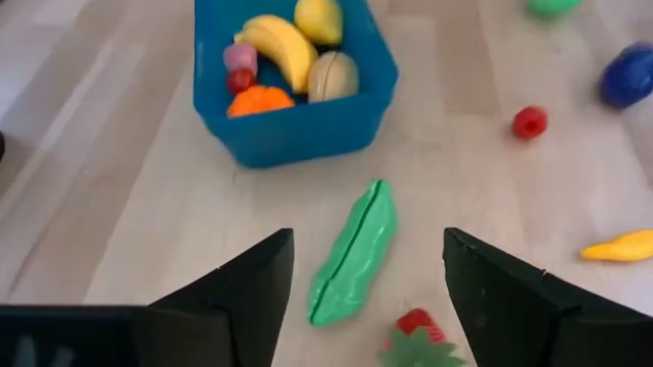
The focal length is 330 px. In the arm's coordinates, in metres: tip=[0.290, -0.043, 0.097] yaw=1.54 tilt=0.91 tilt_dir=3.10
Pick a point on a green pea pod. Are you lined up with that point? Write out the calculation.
Green pea pod: pixel (353, 254)
Going straight down, the gripper lands at: (347, 301)
Error right in the picture ≈ 0.004 m
Error up in the picture ≈ 0.025 m
Picture right, in the arm's axes = (cos(yaw), sin(yaw)) = (cos(1.54), sin(1.54)) = (0.031, 1.000)
Picture up, in the arm's axes = (-sin(yaw), cos(yaw)) = (-1.000, 0.031)
Move = error right × picture right + error up × picture up = 0.004 × (0.031, 1.000) + 0.025 × (-1.000, 0.031) = (-0.025, 0.005) m
New position = tip + move = (0.290, -0.043) + (-0.025, 0.005) = (0.265, -0.038) m
Distance to move = √((-0.025)² + 0.005²) = 0.025 m
Lined up (within 0.02 m)? 0.025 ≥ 0.02, so no
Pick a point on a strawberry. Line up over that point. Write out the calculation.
Strawberry: pixel (418, 334)
Going straight down, the gripper lands at: (347, 301)
Error right in the picture ≈ 0.035 m
Error up in the picture ≈ -0.017 m
Picture right, in the arm's axes = (cos(yaw), sin(yaw)) = (cos(1.54), sin(1.54)) = (0.031, 1.000)
Picture up, in the arm's axes = (-sin(yaw), cos(yaw)) = (-1.000, 0.031)
Move = error right × picture right + error up × picture up = 0.035 × (0.031, 1.000) + (-0.017) × (-1.000, 0.031) = (0.018, 0.034) m
New position = tip + move = (0.290, -0.043) + (0.018, 0.034) = (0.308, -0.009) m
Distance to move = √(0.018² + 0.034²) = 0.038 m
Lined up to begin with (within 0.02 m)? 0.038 ≥ 0.02, so no
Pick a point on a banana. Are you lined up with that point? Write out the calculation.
Banana: pixel (281, 46)
Going straight down, the gripper lands at: (347, 301)
Error right in the picture ≈ -0.049 m
Error up in the picture ≈ 0.199 m
Picture right, in the arm's axes = (cos(yaw), sin(yaw)) = (cos(1.54), sin(1.54)) = (0.031, 1.000)
Picture up, in the arm's axes = (-sin(yaw), cos(yaw)) = (-1.000, 0.031)
Move = error right × picture right + error up × picture up = -0.049 × (0.031, 1.000) + 0.199 × (-1.000, 0.031) = (-0.201, -0.043) m
New position = tip + move = (0.290, -0.043) + (-0.201, -0.043) = (0.089, -0.086) m
Distance to move = √((-0.201)² + (-0.043)²) = 0.206 m
Lined up (within 0.02 m)? 0.206 ≥ 0.02, so no
